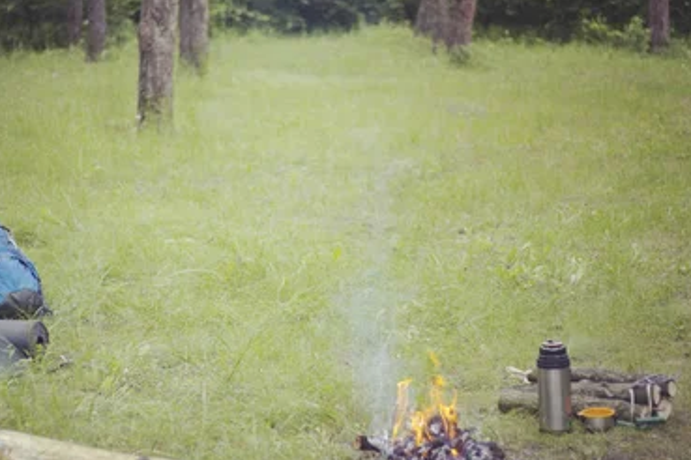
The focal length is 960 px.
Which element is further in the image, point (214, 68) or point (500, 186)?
point (214, 68)

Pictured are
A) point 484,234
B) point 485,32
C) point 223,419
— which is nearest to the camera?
point 223,419

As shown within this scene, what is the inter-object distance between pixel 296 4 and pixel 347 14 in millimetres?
2288

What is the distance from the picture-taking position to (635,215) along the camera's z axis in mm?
9749

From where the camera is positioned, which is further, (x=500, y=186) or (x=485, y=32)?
(x=485, y=32)

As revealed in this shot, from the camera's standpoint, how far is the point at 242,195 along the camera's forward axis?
35.5ft

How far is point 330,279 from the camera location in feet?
26.1

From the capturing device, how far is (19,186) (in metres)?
10.8

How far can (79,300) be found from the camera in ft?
24.2

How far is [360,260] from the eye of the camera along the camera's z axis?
8.54 meters

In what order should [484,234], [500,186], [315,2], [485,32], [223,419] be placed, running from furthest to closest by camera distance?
[315,2] > [485,32] > [500,186] > [484,234] > [223,419]

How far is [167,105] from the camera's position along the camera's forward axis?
45.3 feet

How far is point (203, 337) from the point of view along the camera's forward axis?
677 centimetres

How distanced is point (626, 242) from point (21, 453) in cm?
643

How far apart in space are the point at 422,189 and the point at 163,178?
10.2ft

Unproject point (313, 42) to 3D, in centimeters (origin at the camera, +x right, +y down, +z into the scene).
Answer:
(-108, -635, 3248)

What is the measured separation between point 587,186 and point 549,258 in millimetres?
2915

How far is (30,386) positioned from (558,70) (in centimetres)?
1766

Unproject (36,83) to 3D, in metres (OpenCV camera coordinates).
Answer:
(-6.09, -2.90, 18.64)

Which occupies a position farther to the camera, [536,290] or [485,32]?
[485,32]

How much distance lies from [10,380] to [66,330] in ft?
3.73

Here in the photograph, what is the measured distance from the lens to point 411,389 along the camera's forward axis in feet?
19.9

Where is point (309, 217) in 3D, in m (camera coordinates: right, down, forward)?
(-0.38, -0.13, 10.07)
